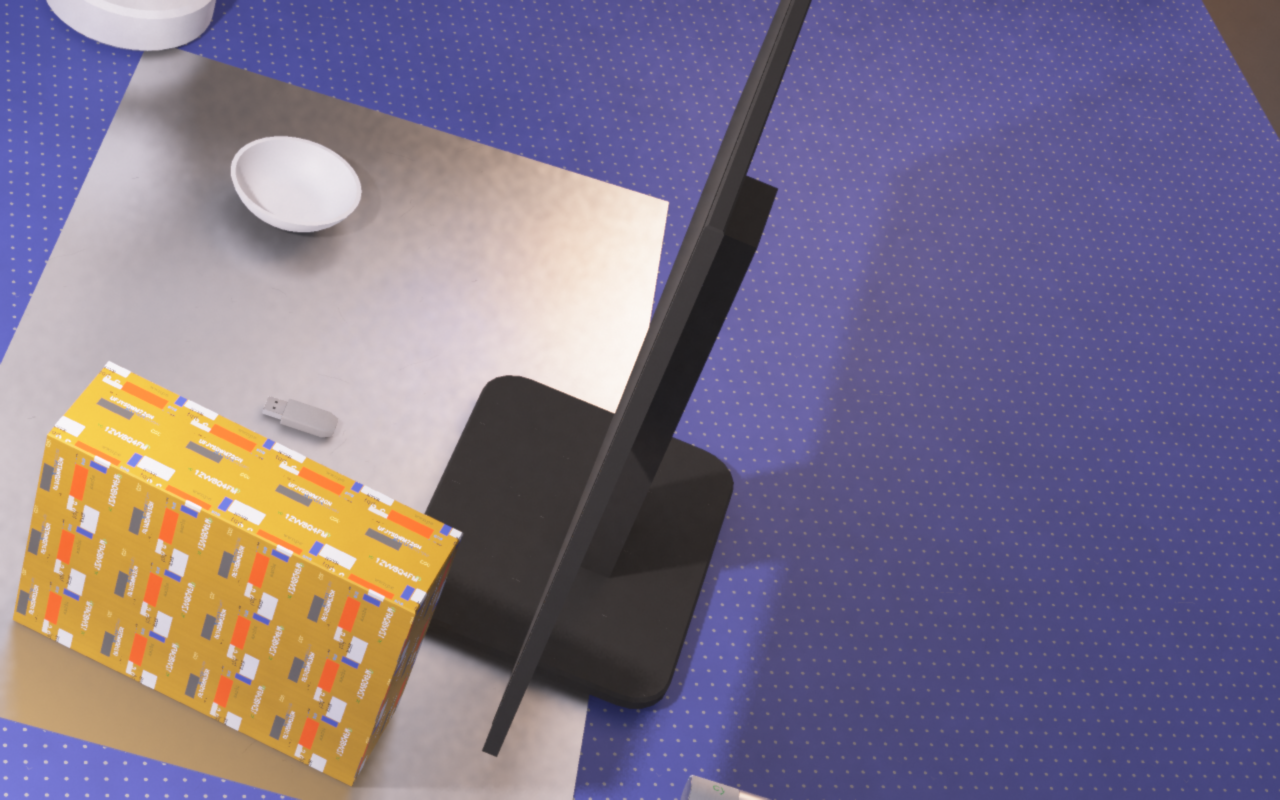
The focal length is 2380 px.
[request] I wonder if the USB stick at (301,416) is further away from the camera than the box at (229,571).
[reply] yep
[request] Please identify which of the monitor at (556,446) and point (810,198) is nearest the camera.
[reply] monitor at (556,446)
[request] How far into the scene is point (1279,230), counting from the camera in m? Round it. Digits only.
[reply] 1.9
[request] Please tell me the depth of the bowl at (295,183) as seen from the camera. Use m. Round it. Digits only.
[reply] 1.6
